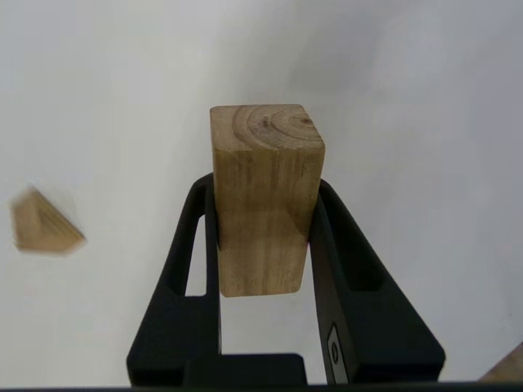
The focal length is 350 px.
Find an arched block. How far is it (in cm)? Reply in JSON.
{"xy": [265, 202], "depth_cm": 9.8}
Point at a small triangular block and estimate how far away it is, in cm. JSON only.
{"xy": [45, 229], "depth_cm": 22.9}
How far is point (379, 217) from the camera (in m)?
0.220
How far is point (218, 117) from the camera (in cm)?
10.3
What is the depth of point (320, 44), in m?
0.176
